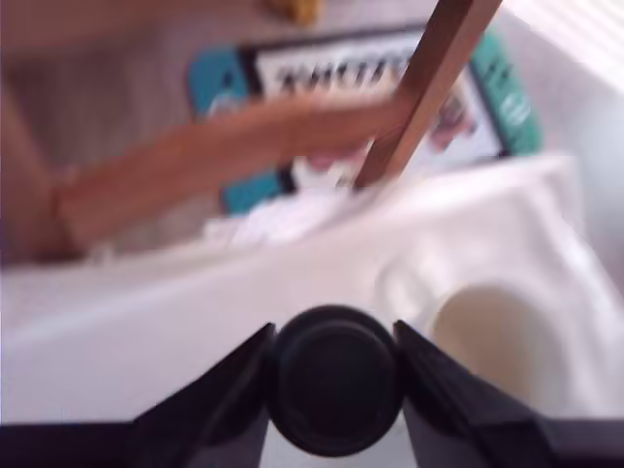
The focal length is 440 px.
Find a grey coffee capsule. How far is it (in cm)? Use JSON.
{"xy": [335, 379], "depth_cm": 10.5}
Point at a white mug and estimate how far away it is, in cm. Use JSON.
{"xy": [496, 342], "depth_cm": 26.4}
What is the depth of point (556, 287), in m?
0.284
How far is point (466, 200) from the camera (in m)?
0.284
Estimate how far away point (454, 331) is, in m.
0.260
